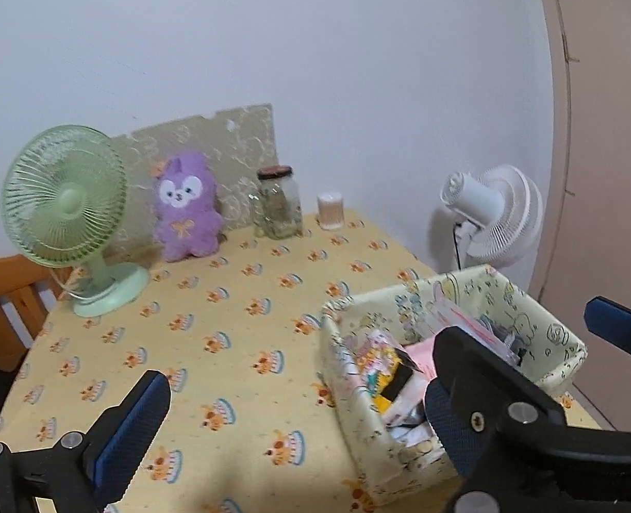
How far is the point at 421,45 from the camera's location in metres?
0.677

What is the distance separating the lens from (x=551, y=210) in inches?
39.04

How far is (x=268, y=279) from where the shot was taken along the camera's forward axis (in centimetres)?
50.8

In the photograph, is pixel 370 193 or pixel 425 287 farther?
pixel 370 193

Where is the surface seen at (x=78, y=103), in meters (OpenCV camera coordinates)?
(-0.497, -0.346, 0.482)

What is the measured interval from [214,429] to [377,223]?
2.284 feet

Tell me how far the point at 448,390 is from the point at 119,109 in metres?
0.727

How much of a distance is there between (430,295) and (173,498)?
0.988 feet

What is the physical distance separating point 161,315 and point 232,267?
0.529 ft

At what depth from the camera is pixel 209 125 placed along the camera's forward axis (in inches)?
24.27

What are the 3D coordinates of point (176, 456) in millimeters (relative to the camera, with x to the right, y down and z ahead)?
(-128, 184, 231)

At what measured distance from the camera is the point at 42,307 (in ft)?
1.945

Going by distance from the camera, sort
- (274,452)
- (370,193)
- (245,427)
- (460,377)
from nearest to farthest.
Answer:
(460,377), (274,452), (245,427), (370,193)

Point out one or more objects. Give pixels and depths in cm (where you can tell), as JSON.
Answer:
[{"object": "green desk fan", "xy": [65, 213], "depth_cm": 33.8}, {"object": "glass jar", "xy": [277, 205]}, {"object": "purple plush toy", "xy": [186, 210], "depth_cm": 57.4}, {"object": "yellow tablecloth", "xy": [215, 336], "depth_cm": 38.8}, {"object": "basket", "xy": [359, 419], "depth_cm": 17.9}]

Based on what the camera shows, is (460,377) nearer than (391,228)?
Yes

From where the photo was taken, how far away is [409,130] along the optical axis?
0.771 meters

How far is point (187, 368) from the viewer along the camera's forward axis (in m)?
0.338

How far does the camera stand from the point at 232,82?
593 millimetres
